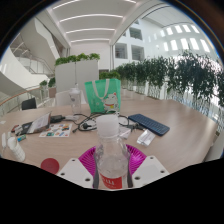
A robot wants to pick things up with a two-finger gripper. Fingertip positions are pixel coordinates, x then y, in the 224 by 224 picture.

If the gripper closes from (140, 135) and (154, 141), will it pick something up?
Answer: Yes

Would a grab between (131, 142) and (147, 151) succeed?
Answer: No

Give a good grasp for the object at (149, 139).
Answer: [[140, 134], [154, 142]]

